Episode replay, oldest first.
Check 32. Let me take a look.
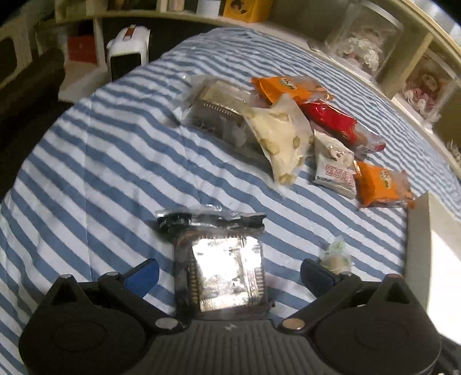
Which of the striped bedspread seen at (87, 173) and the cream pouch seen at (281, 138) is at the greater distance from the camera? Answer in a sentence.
Ranking the striped bedspread seen at (87, 173) and the cream pouch seen at (281, 138) by depth, the farther comes out as the cream pouch.

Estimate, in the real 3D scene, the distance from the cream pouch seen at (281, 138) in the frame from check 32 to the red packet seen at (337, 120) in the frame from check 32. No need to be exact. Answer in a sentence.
The cream pouch seen at (281, 138) in the frame from check 32 and the red packet seen at (337, 120) in the frame from check 32 are 10 centimeters apart.

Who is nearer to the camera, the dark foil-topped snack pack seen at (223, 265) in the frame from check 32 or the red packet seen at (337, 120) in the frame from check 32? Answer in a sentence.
Depth-wise, of the dark foil-topped snack pack seen at (223, 265) in the frame from check 32 and the red packet seen at (337, 120) in the frame from check 32, the nearer is the dark foil-topped snack pack.

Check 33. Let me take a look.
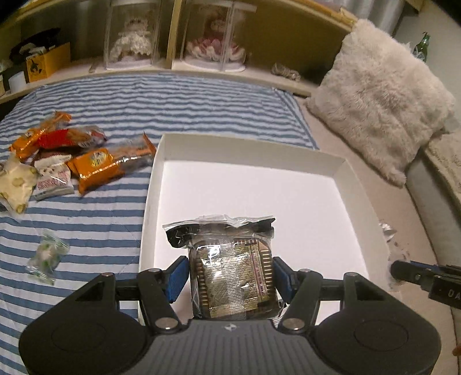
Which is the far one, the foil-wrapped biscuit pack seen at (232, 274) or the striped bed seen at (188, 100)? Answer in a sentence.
Ranking the foil-wrapped biscuit pack seen at (232, 274) and the striped bed seen at (188, 100) by depth, the farther comes out as the striped bed.

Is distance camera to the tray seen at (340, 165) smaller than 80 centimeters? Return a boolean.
true

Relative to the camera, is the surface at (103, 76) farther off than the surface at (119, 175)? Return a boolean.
true

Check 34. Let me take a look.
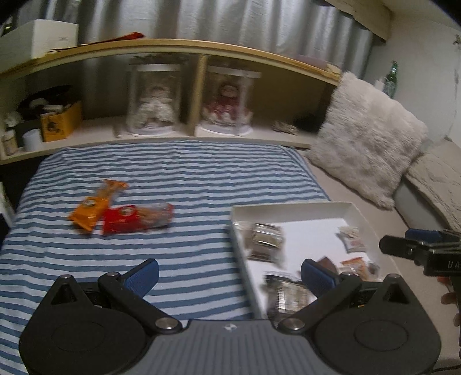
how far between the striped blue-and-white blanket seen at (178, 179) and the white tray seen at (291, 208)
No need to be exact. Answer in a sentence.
The segment joining the striped blue-and-white blanket seen at (178, 179) and the white tray seen at (291, 208) has a length of 25 centimeters.

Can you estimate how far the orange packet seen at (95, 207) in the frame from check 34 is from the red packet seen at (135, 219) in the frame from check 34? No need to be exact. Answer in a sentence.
The orange packet seen at (95, 207) in the frame from check 34 lies at a distance from the red packet seen at (135, 219) in the frame from check 34 of about 8 centimeters.

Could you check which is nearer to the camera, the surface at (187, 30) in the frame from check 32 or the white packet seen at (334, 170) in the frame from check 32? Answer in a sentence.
From the camera's viewpoint, the closer of the surface at (187, 30) in the frame from check 32 and the white packet seen at (334, 170) in the frame from check 32 is the white packet seen at (334, 170) in the frame from check 32.

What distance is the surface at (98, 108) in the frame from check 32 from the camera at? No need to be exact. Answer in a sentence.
The distance between the camera and the surface at (98, 108) in the frame from check 32 comes out to 19 centimeters.

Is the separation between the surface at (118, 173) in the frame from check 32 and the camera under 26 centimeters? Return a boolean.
true

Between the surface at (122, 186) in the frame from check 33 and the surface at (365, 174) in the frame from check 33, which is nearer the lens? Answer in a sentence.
Looking at the surface at (365, 174) in the frame from check 33 and the surface at (122, 186) in the frame from check 33, the camera sits closer to the surface at (122, 186) in the frame from check 33.

